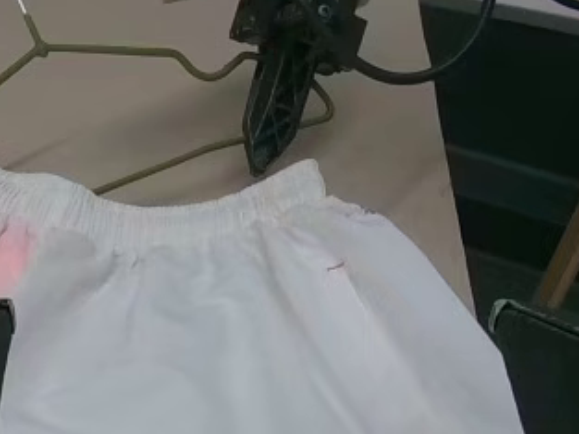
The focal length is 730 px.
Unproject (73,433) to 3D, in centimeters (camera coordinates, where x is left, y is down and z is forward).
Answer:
(8.3, 8.3, 26.8)

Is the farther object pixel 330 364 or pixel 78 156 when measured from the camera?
pixel 78 156

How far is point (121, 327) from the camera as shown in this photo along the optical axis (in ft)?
1.030

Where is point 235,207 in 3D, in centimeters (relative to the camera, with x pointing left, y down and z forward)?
(2.9, -0.4, 38.1)

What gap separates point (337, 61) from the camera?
412 mm

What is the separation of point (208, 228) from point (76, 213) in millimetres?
68

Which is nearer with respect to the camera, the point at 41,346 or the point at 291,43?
the point at 41,346

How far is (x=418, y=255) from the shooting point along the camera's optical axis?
342 mm

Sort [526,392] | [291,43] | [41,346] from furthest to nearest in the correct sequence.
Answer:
[291,43]
[41,346]
[526,392]

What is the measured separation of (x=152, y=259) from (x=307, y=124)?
0.590 ft

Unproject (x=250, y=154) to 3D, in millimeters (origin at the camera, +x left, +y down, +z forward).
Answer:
(23, -35, 415)

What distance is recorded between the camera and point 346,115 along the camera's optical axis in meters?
0.507

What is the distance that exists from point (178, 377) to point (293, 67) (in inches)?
7.55

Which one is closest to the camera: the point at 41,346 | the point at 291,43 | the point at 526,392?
the point at 526,392

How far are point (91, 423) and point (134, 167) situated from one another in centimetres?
19.9

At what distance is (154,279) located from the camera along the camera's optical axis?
0.339 m

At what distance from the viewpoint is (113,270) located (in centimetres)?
34.1

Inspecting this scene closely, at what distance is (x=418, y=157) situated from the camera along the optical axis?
0.473 meters

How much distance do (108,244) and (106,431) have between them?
0.109 meters

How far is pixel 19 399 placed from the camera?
27.3 cm

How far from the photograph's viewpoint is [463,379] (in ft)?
0.995

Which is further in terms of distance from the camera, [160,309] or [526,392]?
[160,309]
